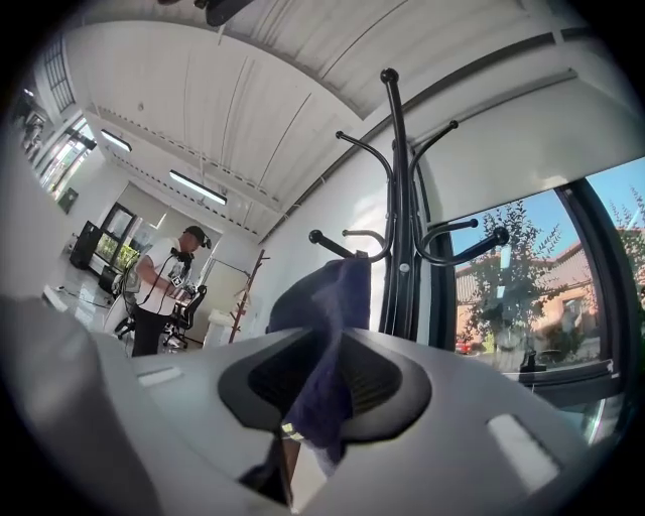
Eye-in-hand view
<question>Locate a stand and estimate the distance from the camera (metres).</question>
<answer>398,203, 0.23 m</answer>
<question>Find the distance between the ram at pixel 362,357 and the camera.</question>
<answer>Can't see any ram</answer>
